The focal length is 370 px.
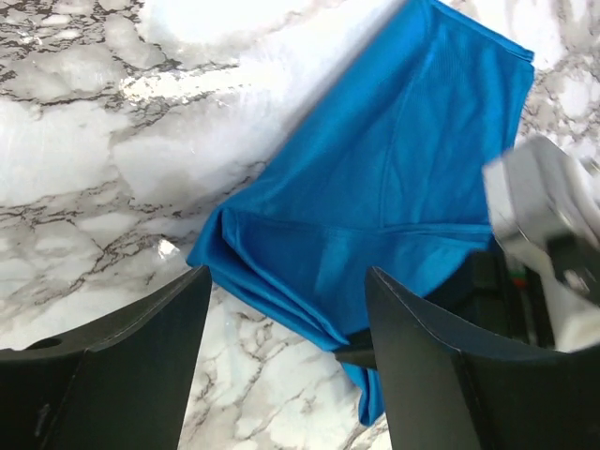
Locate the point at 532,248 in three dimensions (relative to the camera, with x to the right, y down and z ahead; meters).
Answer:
(0.074, 0.006, 0.117)

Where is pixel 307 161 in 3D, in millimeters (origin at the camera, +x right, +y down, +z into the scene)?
(3, -38, 209)

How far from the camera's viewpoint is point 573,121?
0.425m

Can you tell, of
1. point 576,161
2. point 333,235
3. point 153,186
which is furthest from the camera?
point 333,235

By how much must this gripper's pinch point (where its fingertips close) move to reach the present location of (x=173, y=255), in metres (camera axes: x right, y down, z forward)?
(-0.061, -0.005, 0.042)

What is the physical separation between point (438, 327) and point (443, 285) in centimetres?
11.6

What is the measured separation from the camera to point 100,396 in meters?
0.067

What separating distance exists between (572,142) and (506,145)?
0.171 m

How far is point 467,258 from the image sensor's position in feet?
0.576

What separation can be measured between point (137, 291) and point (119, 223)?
36mm

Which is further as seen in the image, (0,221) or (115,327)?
(0,221)

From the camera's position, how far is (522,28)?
32.2 cm

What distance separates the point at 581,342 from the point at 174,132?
0.197 metres

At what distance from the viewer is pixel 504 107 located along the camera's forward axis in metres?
0.328

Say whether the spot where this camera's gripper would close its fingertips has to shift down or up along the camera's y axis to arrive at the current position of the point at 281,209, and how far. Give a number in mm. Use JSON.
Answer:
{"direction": "up", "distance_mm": 30}

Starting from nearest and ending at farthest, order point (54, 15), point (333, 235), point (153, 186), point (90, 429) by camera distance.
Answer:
point (90, 429)
point (54, 15)
point (153, 186)
point (333, 235)

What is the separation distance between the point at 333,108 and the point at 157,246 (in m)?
0.122

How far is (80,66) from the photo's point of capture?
0.489 feet

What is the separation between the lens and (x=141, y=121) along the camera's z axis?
0.548 ft

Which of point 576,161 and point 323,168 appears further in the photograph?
point 323,168

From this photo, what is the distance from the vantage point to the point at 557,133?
0.411 metres

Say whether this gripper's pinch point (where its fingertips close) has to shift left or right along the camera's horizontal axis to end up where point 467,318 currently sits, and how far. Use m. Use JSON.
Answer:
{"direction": "right", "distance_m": 0.080}

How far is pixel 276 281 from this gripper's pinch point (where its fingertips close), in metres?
0.062

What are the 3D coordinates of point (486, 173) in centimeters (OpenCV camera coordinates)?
(7.1, -2.1, 14.1)

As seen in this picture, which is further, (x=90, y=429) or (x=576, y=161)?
(x=576, y=161)

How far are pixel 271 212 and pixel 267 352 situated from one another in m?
0.098

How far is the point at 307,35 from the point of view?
0.669 feet
